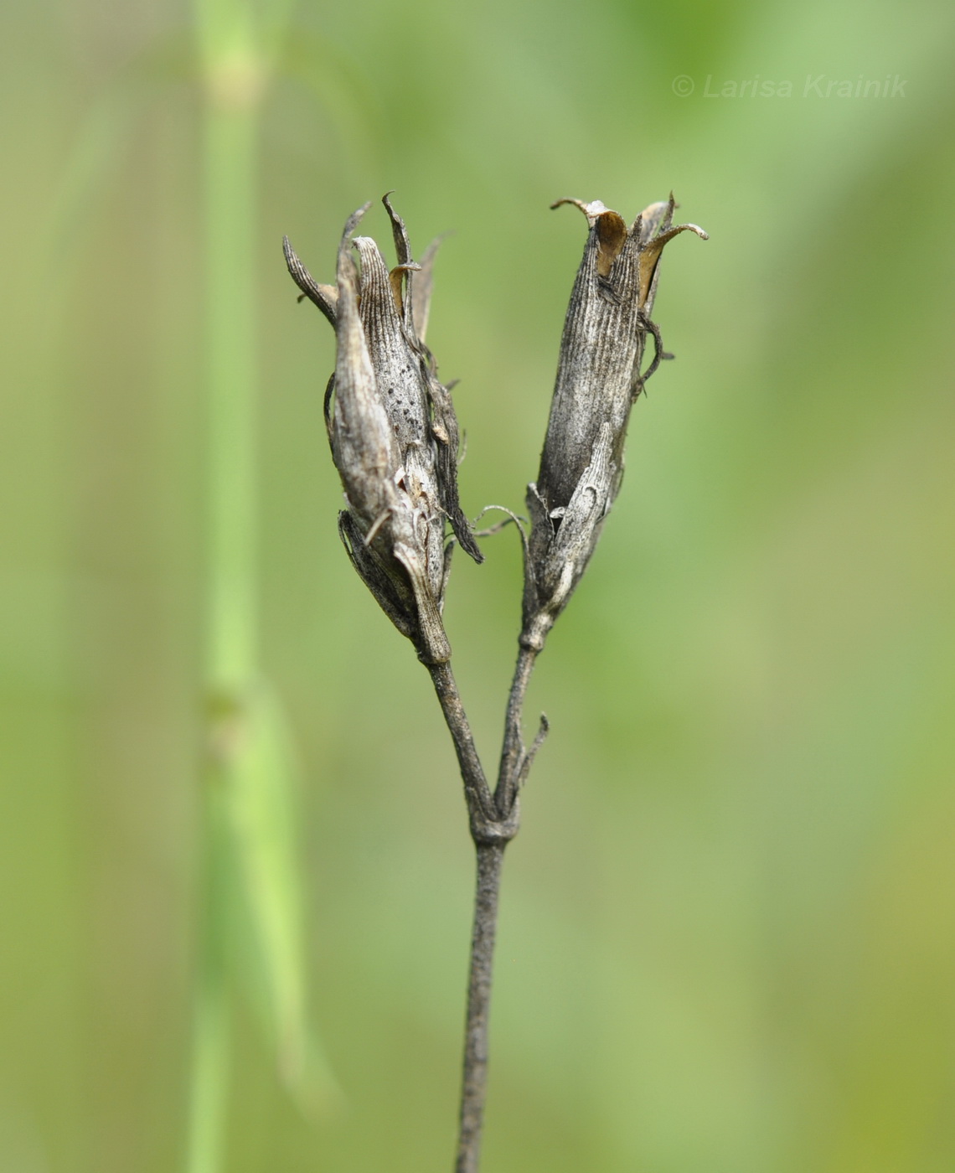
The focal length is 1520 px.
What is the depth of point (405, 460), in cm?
6.7
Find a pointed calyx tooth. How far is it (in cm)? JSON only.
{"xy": [310, 284], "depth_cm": 6.6}
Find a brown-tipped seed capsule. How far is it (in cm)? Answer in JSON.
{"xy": [389, 431], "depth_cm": 6.6}
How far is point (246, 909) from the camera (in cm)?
9.6
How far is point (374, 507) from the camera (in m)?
0.065
